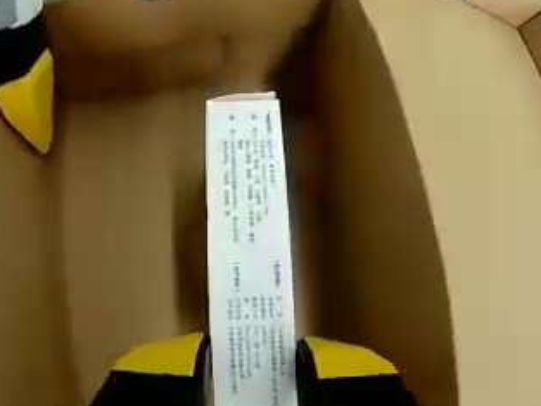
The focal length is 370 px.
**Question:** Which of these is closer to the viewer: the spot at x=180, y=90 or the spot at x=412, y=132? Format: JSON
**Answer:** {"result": "spot at x=412, y=132"}

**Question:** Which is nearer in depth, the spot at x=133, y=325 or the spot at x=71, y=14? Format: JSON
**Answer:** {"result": "spot at x=71, y=14"}

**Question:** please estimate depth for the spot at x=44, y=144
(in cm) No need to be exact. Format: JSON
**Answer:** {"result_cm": 15}

